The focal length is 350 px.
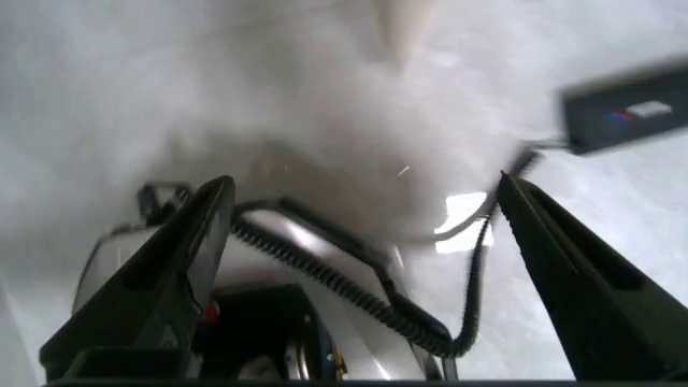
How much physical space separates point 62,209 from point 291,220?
0.58 meters

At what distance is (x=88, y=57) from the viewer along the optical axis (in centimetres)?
62.0

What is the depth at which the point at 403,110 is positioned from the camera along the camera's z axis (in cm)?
58.1

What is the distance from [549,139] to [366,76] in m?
0.32

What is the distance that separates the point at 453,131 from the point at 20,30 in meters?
0.79

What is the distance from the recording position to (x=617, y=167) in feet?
1.77

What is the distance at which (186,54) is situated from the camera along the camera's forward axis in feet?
1.96

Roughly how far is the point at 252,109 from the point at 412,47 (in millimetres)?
286

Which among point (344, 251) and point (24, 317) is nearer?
point (344, 251)

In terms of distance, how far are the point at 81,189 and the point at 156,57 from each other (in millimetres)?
311

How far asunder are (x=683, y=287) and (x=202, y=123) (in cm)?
89.3

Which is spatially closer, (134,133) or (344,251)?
(344,251)

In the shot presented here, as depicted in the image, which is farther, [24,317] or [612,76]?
[24,317]

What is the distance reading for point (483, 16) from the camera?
529 mm

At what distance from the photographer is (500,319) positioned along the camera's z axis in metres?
0.64

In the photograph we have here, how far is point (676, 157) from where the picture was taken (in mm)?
526

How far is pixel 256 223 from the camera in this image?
0.41 meters

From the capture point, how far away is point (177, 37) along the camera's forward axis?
0.59m

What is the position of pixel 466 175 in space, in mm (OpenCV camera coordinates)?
(212, -29, 599)

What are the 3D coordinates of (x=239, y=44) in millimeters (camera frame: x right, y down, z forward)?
(-173, -248, 584)

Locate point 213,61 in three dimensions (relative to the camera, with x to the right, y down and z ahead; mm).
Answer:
(-220, -223, 594)
